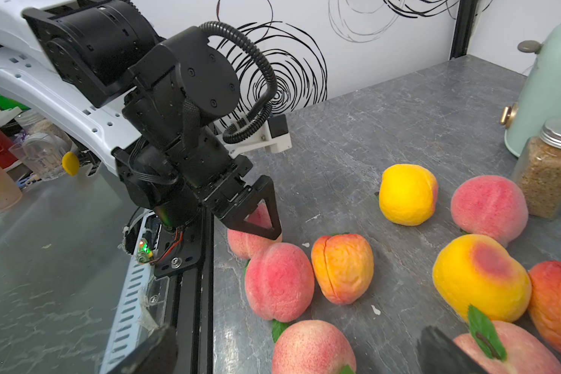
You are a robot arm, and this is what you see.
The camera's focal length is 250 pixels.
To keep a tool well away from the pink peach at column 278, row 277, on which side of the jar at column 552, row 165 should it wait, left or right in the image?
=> right
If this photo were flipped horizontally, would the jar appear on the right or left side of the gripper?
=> left
